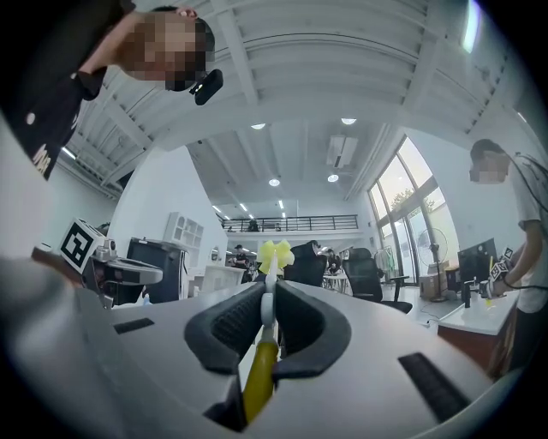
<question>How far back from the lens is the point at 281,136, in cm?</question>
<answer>I'd estimate 431.7cm.</answer>
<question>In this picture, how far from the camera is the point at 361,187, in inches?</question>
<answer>Depth: 201.8in.</answer>
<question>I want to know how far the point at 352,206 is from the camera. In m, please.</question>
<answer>The point at 352,206 sits about 6.183m away.</answer>
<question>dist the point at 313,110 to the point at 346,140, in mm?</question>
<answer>Straight line: 3829mm.</answer>
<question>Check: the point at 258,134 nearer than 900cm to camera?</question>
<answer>Yes</answer>
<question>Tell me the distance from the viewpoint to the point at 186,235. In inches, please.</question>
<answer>Roughly 104.2in.</answer>
